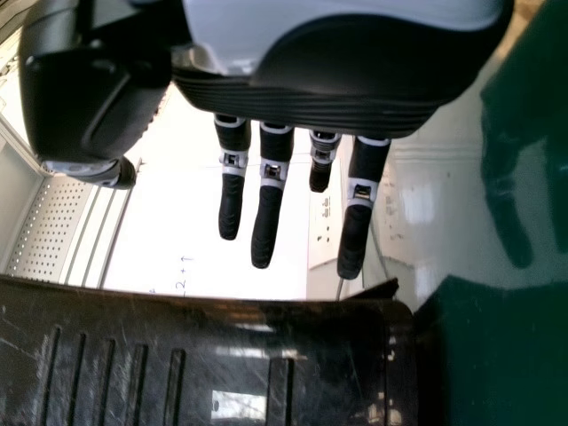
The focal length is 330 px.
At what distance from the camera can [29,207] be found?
0.221 meters

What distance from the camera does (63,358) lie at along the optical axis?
6.1 cm

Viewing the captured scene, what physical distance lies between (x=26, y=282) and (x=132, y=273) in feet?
0.528

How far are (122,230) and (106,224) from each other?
0.014m

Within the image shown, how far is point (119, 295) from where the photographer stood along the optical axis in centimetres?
7.2

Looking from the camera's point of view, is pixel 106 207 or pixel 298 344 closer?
pixel 298 344

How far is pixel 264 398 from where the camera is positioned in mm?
58

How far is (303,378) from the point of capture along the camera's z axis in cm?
6.0

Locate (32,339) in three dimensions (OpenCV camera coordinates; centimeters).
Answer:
(-7.1, 3.9, 6.2)

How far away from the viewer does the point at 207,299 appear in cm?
7.2

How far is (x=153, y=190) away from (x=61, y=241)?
0.092 m

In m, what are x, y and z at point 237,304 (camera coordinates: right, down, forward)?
(-0.013, 0.026, 0.071)

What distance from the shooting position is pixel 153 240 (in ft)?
0.790

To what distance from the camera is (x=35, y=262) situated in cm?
20.2

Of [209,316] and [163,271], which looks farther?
[163,271]

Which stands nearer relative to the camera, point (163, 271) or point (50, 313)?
point (50, 313)

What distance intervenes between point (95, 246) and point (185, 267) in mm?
77

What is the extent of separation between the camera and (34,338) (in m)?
0.063

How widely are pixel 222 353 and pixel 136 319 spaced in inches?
0.90

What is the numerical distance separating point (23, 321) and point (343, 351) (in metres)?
0.086

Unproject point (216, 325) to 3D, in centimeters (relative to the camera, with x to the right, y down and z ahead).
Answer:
(-1.8, 3.0, 6.8)
